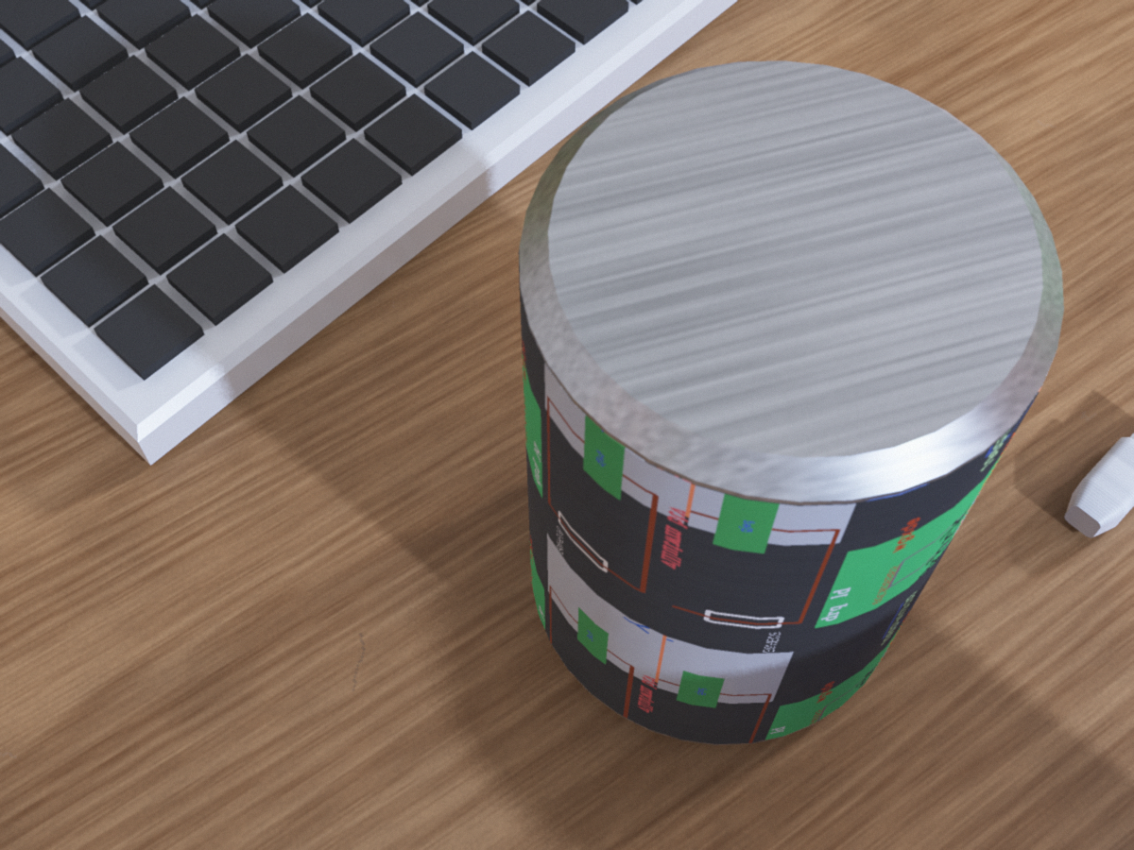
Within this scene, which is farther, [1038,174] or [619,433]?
[1038,174]

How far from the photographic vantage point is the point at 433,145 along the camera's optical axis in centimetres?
31.3

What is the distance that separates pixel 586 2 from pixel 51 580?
0.601 feet

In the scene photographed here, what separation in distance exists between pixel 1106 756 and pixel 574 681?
102 millimetres

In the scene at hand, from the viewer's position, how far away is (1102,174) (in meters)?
0.332

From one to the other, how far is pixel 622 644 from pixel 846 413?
0.244 feet

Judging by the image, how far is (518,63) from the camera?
326 millimetres

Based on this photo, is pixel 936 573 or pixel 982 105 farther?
pixel 982 105

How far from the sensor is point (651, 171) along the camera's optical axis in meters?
0.190

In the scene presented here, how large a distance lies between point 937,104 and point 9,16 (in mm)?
229

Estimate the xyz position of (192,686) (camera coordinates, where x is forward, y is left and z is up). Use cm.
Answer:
(26.7, 7.3, -5.1)

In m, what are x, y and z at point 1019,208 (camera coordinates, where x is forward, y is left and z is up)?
(0.187, -0.062, 0.030)

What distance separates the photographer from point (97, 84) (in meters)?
0.322

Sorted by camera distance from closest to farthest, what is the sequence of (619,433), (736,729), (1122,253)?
(619,433), (736,729), (1122,253)

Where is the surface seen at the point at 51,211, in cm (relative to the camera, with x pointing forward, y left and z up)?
(30.3, 11.4, 4.7)

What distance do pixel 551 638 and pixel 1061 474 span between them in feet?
0.379

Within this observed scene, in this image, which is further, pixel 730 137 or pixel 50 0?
pixel 50 0

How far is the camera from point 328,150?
1.034 feet

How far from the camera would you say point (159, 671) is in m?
0.268

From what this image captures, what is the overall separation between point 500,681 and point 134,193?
13.7 cm

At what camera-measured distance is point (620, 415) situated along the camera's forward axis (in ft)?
0.566

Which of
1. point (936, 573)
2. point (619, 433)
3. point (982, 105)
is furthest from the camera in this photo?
point (982, 105)

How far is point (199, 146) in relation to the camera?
31.2 cm
